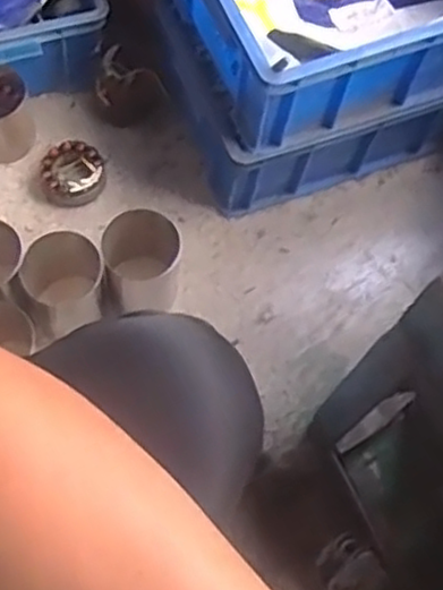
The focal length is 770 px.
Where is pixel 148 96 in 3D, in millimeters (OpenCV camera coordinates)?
(-100, -273, 1037)

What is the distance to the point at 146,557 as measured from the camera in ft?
1.165

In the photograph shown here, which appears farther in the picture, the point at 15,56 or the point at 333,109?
the point at 15,56

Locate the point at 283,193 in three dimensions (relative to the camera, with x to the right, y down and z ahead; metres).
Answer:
(0.082, -0.138, 1.040)

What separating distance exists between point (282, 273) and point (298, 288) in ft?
0.092

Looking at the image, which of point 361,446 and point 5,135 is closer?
point 361,446

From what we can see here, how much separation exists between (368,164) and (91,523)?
2.688 ft

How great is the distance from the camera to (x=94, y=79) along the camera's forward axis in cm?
106.2

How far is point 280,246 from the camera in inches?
40.52

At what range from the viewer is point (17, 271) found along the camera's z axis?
852mm

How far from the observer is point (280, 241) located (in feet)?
3.382

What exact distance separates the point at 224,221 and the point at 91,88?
0.283m

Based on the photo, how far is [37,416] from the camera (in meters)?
0.360

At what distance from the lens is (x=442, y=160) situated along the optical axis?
3.588 ft

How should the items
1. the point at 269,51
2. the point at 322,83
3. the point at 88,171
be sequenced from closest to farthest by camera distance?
the point at 322,83 → the point at 269,51 → the point at 88,171

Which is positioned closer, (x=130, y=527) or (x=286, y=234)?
(x=130, y=527)

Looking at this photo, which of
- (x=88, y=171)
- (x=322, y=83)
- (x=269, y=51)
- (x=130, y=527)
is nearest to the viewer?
(x=130, y=527)

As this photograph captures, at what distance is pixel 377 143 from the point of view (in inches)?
40.00

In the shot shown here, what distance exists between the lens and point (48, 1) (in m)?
0.966

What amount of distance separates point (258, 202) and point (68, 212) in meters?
0.256

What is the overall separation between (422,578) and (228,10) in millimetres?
648

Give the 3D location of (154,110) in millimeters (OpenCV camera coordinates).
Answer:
(-93, -257, 1049)

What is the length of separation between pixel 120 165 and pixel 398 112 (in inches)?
15.75
